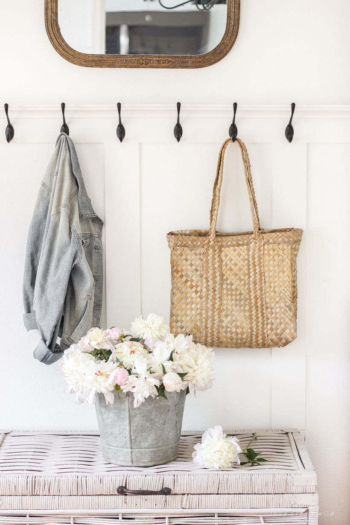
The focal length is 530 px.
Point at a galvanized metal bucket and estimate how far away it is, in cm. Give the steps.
Pixel: (140, 429)
Opposite edges: (100, 433), (181, 424)
Apparent size = sqrt((181 - 100)^2 + (433 - 424)^2) = 81 px
Actual size: about 22.9 cm
Distance = focal length * actual size / apparent size = 530 * 22.9 / 81 = 149.8 cm
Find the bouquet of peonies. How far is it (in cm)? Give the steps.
Pixel: (136, 363)
Opposite edges: (60, 366), (213, 360)
Apparent size = sqrt((213 - 60)^2 + (366 - 360)^2) = 153 px
Actual size: about 42.1 cm
Distance = focal length * actual size / apparent size = 530 * 42.1 / 153 = 145.8 cm
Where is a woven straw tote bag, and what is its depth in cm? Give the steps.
Pixel: (234, 278)
Opposite edges: (226, 140), (239, 346)
Apparent size = sqrt((239 - 226)^2 + (346 - 140)^2) = 206 px
Actual size: about 64.6 cm
Distance = focal length * actual size / apparent size = 530 * 64.6 / 206 = 166.2 cm
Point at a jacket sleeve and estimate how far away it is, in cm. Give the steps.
Pixel: (54, 282)
Opposite edges: (43, 362), (63, 206)
Apparent size = sqrt((63 - 43)^2 + (362 - 206)^2) = 157 px
Actual size: about 47.1 cm
Distance = focal length * actual size / apparent size = 530 * 47.1 / 157 = 159.0 cm
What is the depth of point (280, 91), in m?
1.753
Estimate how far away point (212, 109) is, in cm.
170.7
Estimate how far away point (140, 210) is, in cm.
175.3
